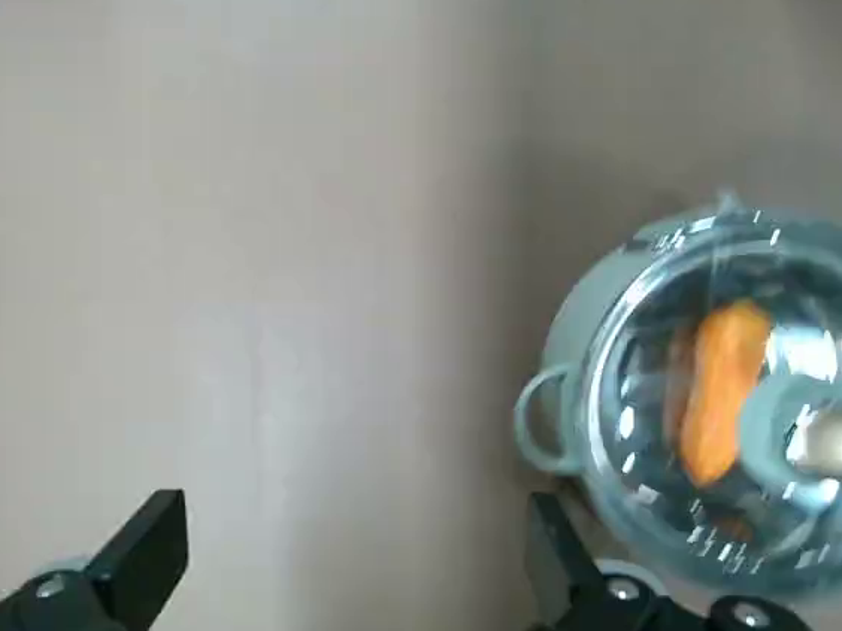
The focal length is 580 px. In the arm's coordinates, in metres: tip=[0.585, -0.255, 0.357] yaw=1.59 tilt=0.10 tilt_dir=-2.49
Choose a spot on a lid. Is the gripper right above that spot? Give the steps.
Lid: at (721, 403)
Going straight down, the gripper lands at: (411, 350)
Gap right in the picture ≈ 0.224 m
Gap up in the picture ≈ -0.026 m
Picture right, in the arm's axes = (cos(yaw), sin(yaw)) = (cos(1.59), sin(1.59)) = (-0.019, 1.000)
Picture up, in the arm's axes = (-sin(yaw), cos(yaw)) = (-1.000, -0.019)
Move = gap right * picture right + gap up * picture up = 0.224 * (-0.019, 1.000) + (-0.026) * (-1.000, -0.019) = (0.022, 0.224) m
Goal = tip + move = (0.585, -0.255) + (0.022, 0.224) = (0.607, -0.031) m
Distance to move = sqrt(0.022^2 + 0.224^2) = 0.225 m
Lined up (within 0.02 m)? 0.225 >= 0.02, so no
